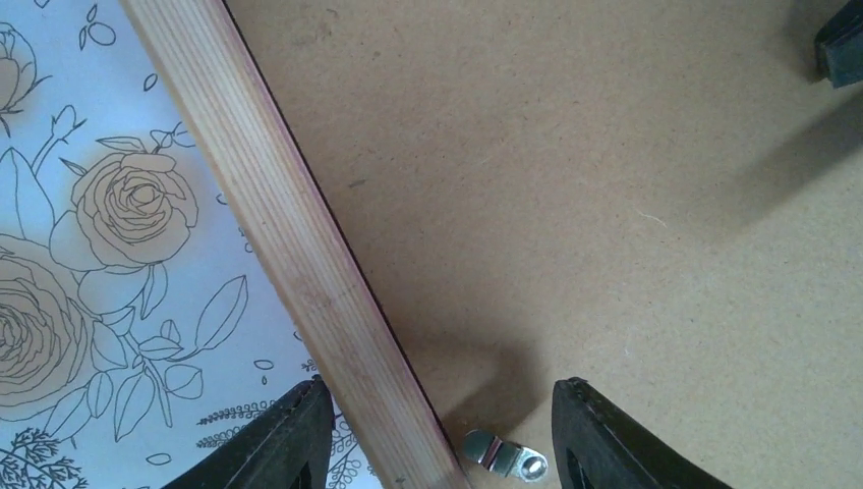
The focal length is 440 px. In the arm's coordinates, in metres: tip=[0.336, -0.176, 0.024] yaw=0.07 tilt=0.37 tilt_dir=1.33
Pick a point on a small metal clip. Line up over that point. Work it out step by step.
Small metal clip: at (508, 458)
Where the gripper would land: (439, 391)
Gap right in the image ~ 0.016 m
Gap up in the image ~ -0.018 m
Image right, in the arm's axes = (cos(yaw), sin(yaw)) = (cos(0.07), sin(0.07)) = (0.998, 0.070)
Image up, in the arm's axes = (-sin(yaw), cos(yaw)) = (-0.070, 0.998)
Move = gap right * image right + gap up * image up = 0.016 * (0.998, 0.070) + (-0.018) * (-0.070, 0.998) = (0.017, -0.017) m
New position = tip + move = (0.336, -0.176) + (0.017, -0.017) = (0.353, -0.193) m
Distance to move = sqrt(0.017**2 + (-0.017)**2) = 0.024 m
Lined up to begin with (within 0.02 m)? 0.024 >= 0.02, so no
